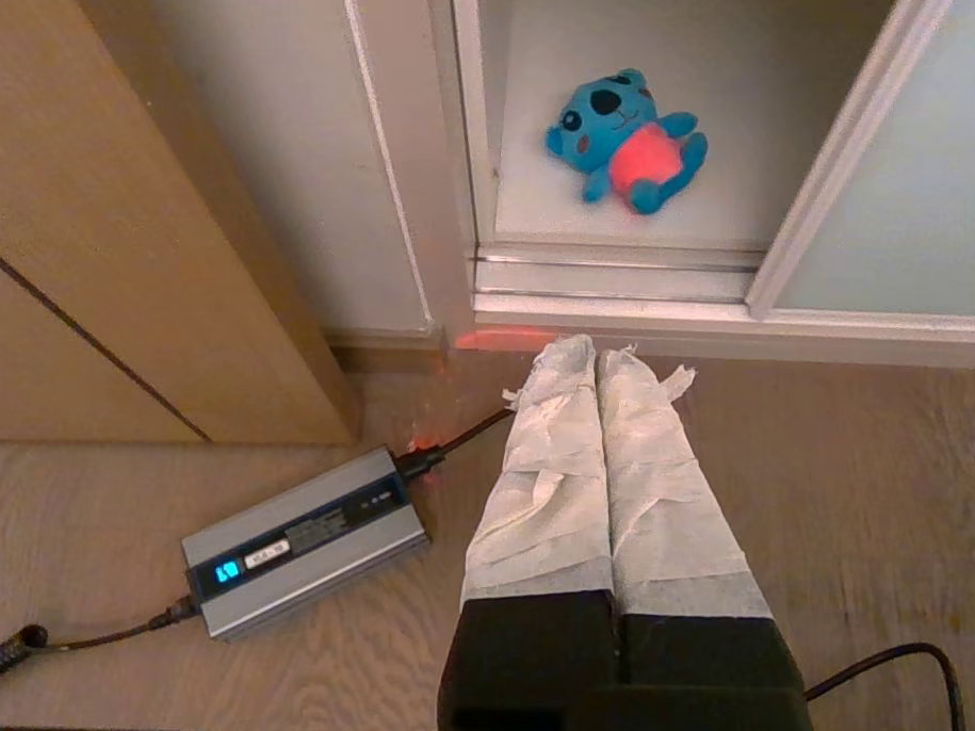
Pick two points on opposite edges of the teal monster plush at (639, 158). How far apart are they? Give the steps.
True size: about 16.3 cm
Edges: (569, 101), (679, 190)
Size in the image = sqrt((679 - 569)^2 + (190 - 101)^2) = 141 px
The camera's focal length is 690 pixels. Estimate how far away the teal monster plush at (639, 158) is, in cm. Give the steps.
Depth = focal length * true size / size in the image = 690 * 16.3 / 141 = 79.8 cm
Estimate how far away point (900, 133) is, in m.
0.530
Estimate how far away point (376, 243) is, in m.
0.632
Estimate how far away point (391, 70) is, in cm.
46.6
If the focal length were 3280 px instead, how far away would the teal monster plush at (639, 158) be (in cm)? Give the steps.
Depth = focal length * true size / size in the image = 3280 * 16.3 / 141 = 379.2 cm
